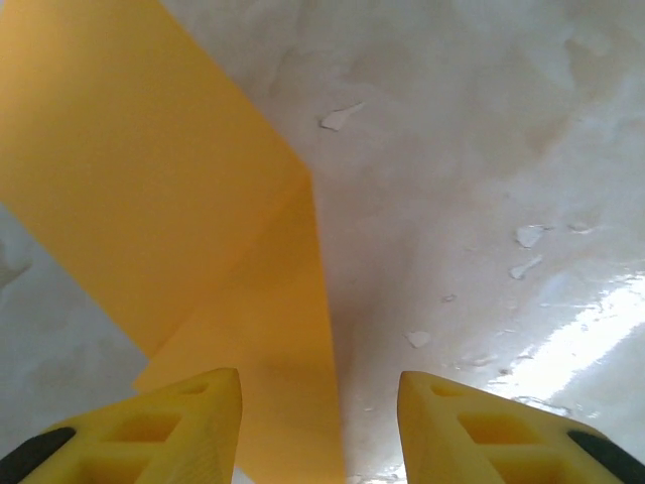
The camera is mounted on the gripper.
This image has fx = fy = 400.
Depth to the paper at (150, 182), please. Measure in metres. Leave out the unit. 0.149
How far is pixel (89, 108) from where the picture was taken? Measure in metres. Leave out the unit. 0.152
Estimate how far from the lens pixel (460, 397) is. Measure in metres. Leave out the unit. 0.076
Tell me how far into the scene pixel (248, 424) sits, measured from the camera. Measure in metres. Leave out the unit. 0.142
